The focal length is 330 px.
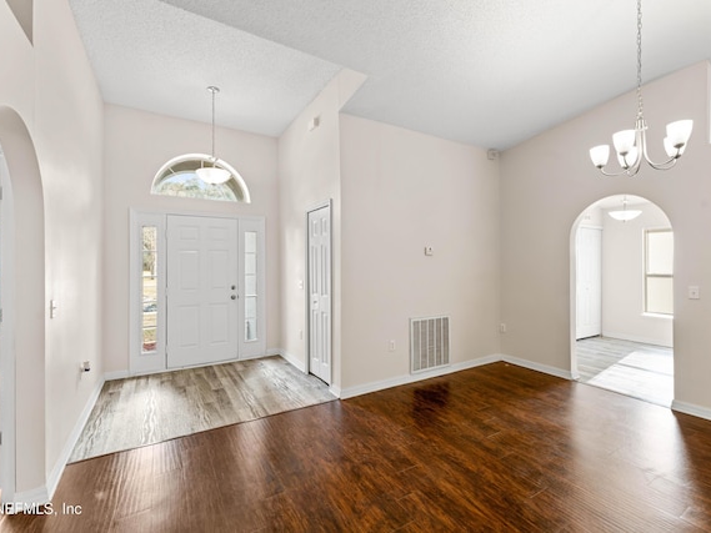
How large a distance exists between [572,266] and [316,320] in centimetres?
325

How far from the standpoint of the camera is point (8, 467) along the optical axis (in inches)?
73.4

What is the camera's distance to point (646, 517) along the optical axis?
1947mm

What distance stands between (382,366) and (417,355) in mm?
546

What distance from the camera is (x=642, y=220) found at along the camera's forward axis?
6.03 meters

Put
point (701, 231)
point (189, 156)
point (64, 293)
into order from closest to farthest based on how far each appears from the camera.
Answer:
point (64, 293) < point (701, 231) < point (189, 156)

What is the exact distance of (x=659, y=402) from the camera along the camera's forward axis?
3463 mm

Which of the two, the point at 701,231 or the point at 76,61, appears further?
the point at 701,231

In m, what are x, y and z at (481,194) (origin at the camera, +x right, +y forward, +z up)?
(1.81, 4.84, 1.05)

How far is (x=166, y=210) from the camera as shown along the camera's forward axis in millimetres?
4350

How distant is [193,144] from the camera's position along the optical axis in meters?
4.54

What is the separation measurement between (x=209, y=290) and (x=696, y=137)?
18.7 ft

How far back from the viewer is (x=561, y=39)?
286cm

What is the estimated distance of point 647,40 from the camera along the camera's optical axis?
294 centimetres

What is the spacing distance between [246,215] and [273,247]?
24.9 inches

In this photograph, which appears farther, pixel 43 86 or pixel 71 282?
pixel 71 282

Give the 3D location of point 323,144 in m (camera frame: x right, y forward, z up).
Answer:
(-0.39, 3.87, 1.44)

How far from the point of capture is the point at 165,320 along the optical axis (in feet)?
14.2

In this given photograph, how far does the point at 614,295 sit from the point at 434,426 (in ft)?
17.9

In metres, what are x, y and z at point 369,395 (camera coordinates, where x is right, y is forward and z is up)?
(0.14, 3.69, -1.44)

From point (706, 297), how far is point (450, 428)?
2705mm

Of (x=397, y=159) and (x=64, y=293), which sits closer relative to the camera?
(x=64, y=293)

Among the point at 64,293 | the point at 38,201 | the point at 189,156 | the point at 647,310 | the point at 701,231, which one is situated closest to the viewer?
the point at 38,201
